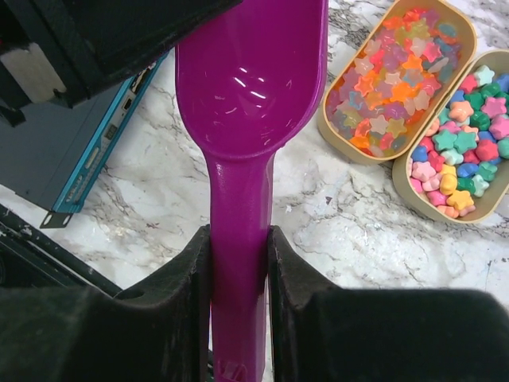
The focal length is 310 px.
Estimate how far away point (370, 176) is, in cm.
35.5
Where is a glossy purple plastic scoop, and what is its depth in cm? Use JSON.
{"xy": [251, 67], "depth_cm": 11.8}
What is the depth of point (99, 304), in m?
0.039
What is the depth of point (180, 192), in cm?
35.2
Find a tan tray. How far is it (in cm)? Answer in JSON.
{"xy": [449, 13], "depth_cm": 33.5}
